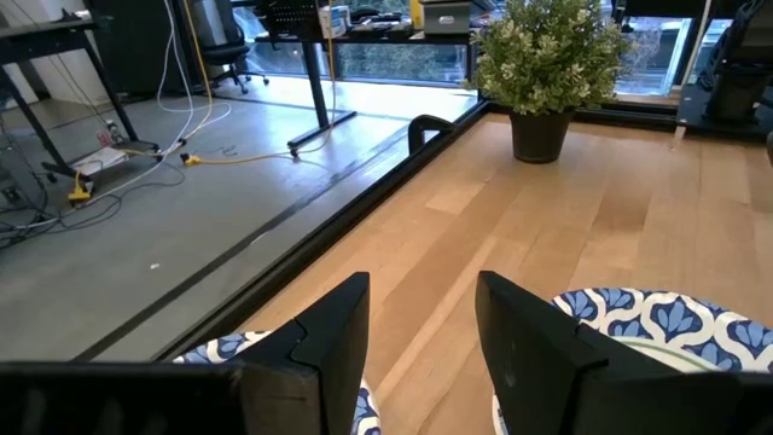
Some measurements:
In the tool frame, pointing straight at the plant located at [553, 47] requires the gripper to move up.
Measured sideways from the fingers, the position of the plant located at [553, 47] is 177 mm right.
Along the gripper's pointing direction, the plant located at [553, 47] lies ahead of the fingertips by 392 mm.
